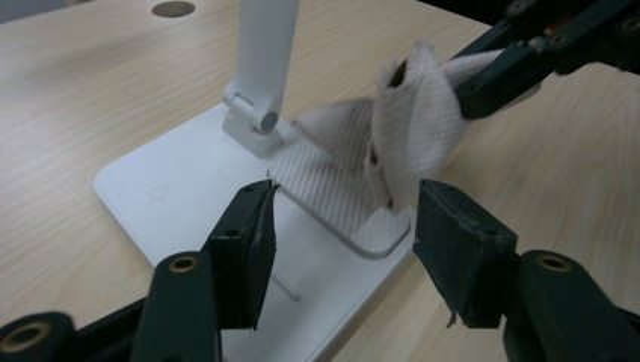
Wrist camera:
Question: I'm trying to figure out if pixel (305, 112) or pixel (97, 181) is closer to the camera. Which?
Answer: That's pixel (97, 181).

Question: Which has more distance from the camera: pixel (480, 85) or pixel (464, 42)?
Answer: Looks like pixel (464, 42).

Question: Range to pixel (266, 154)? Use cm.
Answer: It's roughly 21.3 cm from the lens.

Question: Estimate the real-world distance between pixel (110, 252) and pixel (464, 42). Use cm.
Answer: ~39.7 cm

